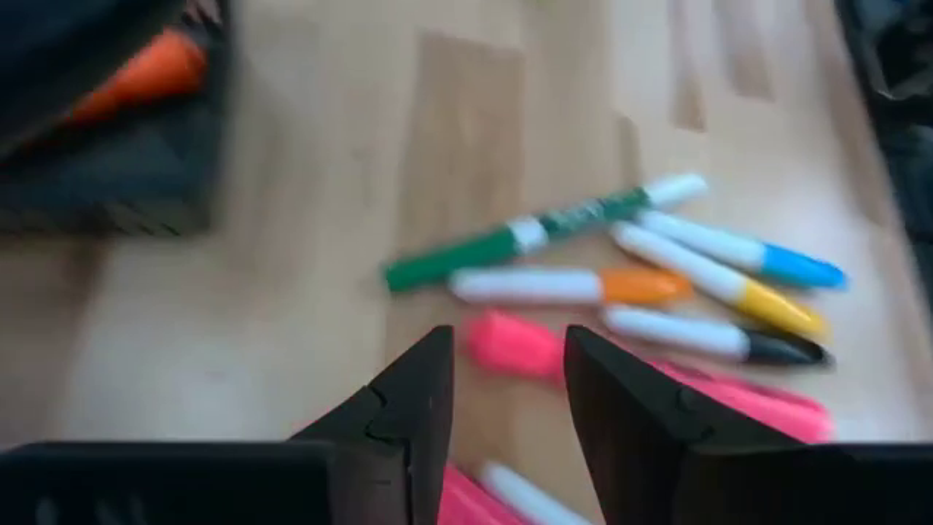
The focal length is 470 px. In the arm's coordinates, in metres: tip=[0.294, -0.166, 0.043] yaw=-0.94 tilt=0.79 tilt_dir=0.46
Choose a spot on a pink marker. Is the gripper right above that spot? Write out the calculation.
Pink marker: pixel (513, 347)
Spot straight below the gripper: (475, 388)
Error right in the picture ≈ 0.010 m
Error up in the picture ≈ 0.010 m
Picture right, in the arm's axes = (cos(yaw), sin(yaw)) = (cos(-0.94), sin(-0.94)) = (0.590, -0.808)
Picture up, in the arm's axes = (-sin(yaw), cos(yaw)) = (0.808, 0.590)
Move = error right × picture right + error up × picture up = 0.010 × (0.590, -0.808) + 0.010 × (0.808, 0.590) = (0.014, -0.002) m
Goal = tip + move = (0.294, -0.166) + (0.014, -0.002) = (0.308, -0.168) m
Length of the move = √(0.014² + (-0.002)²) = 0.014 m
Lined up (within 0.02 m)? 0.014 < 0.02, so yes
